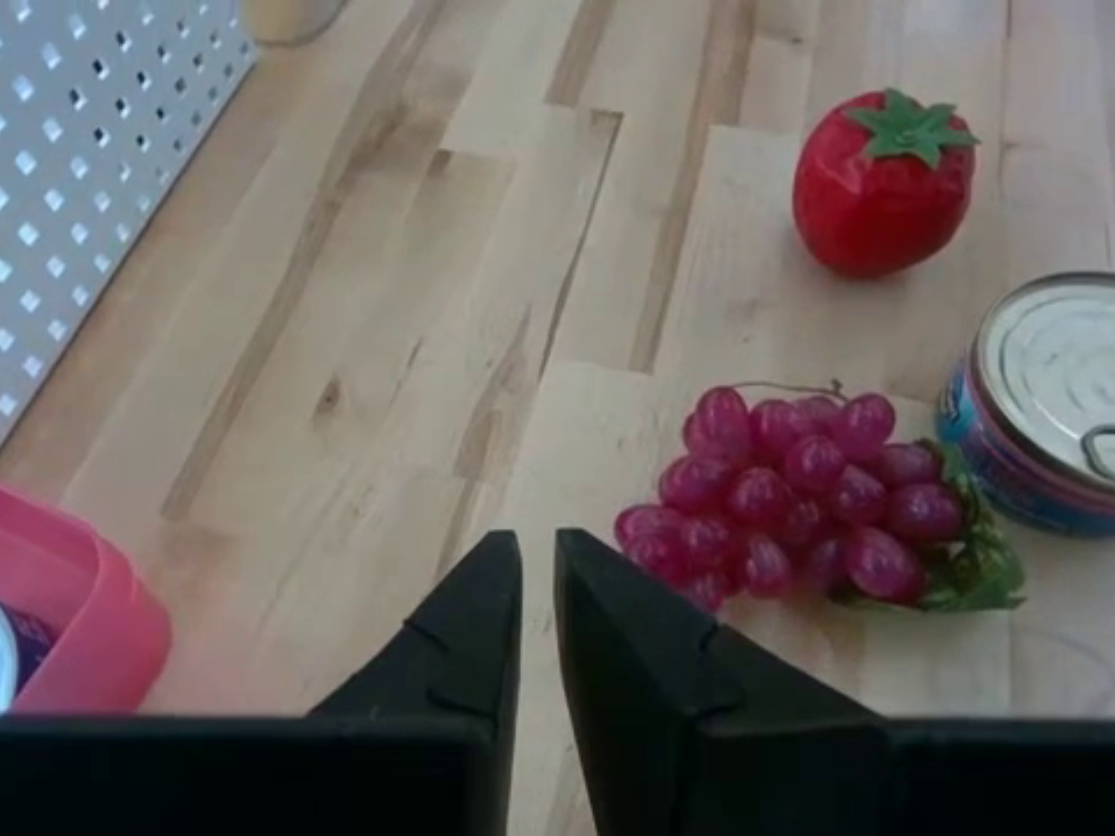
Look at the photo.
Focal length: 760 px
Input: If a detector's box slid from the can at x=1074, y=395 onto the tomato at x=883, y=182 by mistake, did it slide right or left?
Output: Left.
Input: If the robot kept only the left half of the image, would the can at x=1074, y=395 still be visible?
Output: No.
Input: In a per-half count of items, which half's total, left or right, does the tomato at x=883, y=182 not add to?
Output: Left.
